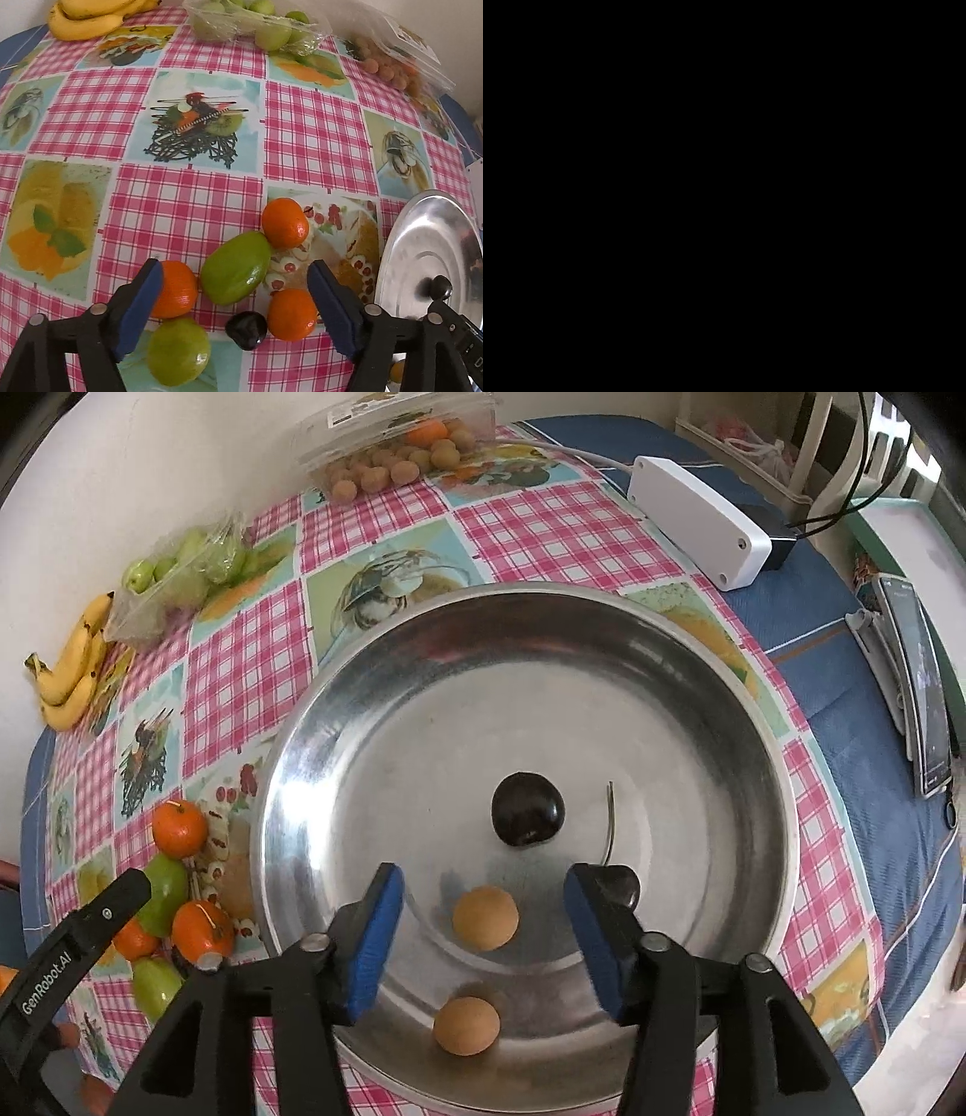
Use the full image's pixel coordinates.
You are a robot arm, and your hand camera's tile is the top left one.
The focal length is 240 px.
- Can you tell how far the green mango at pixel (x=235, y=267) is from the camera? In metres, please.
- roughly 0.14 m
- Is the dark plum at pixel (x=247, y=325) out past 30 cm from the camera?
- no
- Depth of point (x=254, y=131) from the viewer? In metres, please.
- roughly 0.21 m
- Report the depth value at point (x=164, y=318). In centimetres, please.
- roughly 12 cm
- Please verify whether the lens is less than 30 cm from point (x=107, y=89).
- yes
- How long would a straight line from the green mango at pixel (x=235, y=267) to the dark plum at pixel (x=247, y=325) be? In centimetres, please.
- roughly 4 cm
